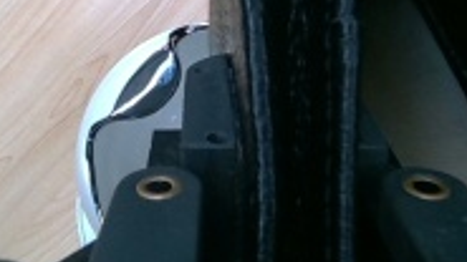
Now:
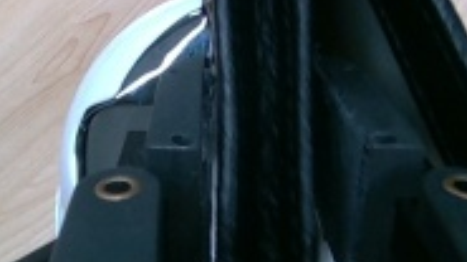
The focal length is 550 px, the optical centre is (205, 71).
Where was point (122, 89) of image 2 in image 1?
[116, 108]
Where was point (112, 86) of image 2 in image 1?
[108, 107]
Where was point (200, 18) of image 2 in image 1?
[171, 49]
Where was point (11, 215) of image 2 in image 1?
[42, 226]
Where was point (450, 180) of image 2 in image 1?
on the gripper
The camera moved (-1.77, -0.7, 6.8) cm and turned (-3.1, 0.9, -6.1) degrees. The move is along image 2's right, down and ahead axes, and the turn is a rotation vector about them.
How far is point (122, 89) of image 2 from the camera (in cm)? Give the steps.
In image 1: (116, 108)
Lens distortion: small
Without the rotation = (116, 108) rotated by (3.1, -0.9, 6.1) degrees = (105, 68)
Disparity in y = 68 − 89 = -21 px
Pixels from centre = 68 − 71 = -3 px
Depth = (focal length × move down − pixels from centre × move ahead) ÷ disparity = (550 × (-0.7) − (-3) × 6.8) ÷ (-21) = (-385 − (-20.4)) ÷ (-21) = -364.6 ÷ (-21) = 17.4 cm
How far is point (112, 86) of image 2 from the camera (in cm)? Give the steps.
In image 1: (108, 107)
Lens distortion: small
Without the rotation = (108, 107) rotated by (3.1, -0.9, 6.1) degrees = (98, 66)
Disparity in y = 66 − 86 = -20 px
Pixels from centre = 66 − 71 = -5 px
Depth = (focal length × move down − pixels from centre × move ahead) ÷ disparity = (550 × (-0.7) − (-5) × 6.8) ÷ (-20) = (-385 − (-34)) ÷ (-20) = -351 ÷ (-20) = 17.6 cm
